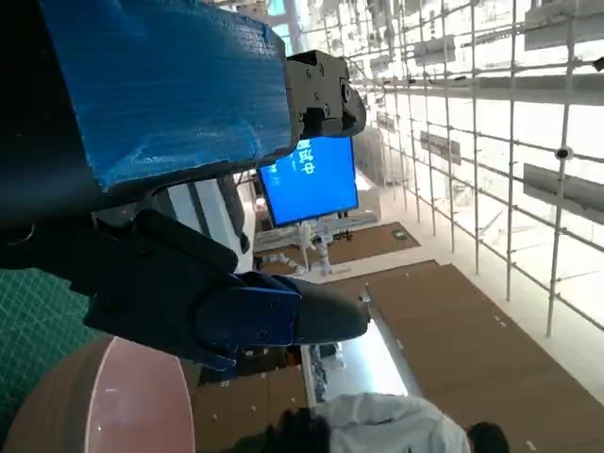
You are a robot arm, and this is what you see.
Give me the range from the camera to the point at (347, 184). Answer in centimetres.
140 cm
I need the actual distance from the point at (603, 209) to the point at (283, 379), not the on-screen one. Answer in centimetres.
247 cm
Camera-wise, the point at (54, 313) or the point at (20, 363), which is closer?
the point at (20, 363)
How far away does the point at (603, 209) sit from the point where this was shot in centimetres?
245 cm
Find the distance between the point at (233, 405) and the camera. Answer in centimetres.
248 cm
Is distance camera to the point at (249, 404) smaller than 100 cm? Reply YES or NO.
NO
